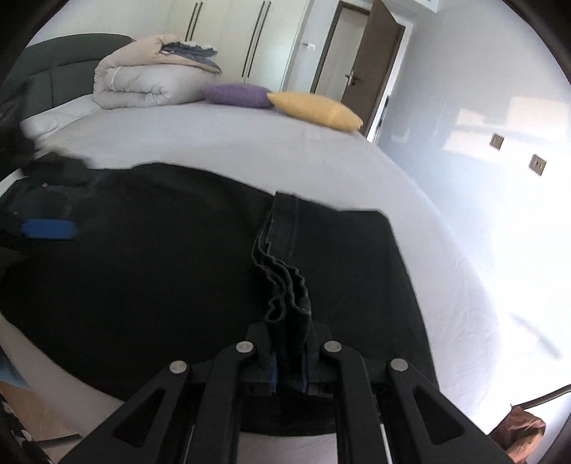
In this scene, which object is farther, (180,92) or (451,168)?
(451,168)

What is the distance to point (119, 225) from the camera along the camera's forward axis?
180 mm

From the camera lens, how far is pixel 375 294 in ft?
0.650

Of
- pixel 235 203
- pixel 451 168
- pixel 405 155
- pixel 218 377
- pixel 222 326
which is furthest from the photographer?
pixel 405 155

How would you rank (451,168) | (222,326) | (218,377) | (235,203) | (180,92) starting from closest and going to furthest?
(218,377)
(222,326)
(235,203)
(180,92)
(451,168)

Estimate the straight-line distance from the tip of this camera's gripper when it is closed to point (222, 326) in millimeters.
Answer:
51

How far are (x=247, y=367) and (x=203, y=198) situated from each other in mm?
207

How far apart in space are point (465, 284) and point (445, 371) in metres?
0.178

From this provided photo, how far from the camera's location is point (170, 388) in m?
0.053

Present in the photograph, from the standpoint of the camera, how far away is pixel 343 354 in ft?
0.232

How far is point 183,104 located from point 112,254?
0.992 metres

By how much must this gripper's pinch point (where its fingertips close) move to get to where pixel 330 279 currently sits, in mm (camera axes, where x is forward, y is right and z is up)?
(74, 42, 6)

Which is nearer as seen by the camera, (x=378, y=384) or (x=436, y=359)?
(x=378, y=384)

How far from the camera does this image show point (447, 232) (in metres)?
0.366

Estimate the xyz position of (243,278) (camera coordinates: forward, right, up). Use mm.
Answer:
(176, -33, -26)

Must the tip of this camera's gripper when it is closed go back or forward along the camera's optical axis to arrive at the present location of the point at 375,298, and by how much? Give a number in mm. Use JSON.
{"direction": "forward", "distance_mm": 66}

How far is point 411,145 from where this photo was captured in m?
1.561

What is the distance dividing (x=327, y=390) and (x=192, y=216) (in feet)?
0.668

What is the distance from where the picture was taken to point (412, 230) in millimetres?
337

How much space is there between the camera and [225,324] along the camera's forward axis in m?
0.144

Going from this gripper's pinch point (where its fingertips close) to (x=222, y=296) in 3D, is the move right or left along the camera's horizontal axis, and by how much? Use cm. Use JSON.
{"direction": "left", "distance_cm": 4.8}

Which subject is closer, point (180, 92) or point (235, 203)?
point (235, 203)

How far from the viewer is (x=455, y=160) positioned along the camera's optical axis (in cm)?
106.6

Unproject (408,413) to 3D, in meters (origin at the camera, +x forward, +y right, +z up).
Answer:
(0.041, 0.035, -0.047)

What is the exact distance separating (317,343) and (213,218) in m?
0.177

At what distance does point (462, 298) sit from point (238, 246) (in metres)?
0.325

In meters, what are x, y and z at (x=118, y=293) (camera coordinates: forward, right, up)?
(0.135, -0.131, -0.037)
